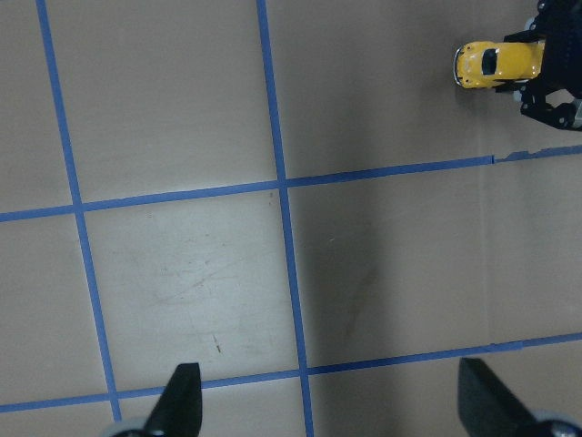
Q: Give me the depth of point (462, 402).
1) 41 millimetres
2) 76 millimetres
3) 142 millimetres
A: 3)
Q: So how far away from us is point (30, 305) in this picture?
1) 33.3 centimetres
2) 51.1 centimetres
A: 2)
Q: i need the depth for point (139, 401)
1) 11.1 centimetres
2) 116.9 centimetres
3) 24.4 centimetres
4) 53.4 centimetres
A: 4)
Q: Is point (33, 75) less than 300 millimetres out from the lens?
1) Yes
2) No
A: 2)
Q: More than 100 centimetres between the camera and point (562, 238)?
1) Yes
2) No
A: 2)
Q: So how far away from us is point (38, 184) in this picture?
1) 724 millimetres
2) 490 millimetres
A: 2)
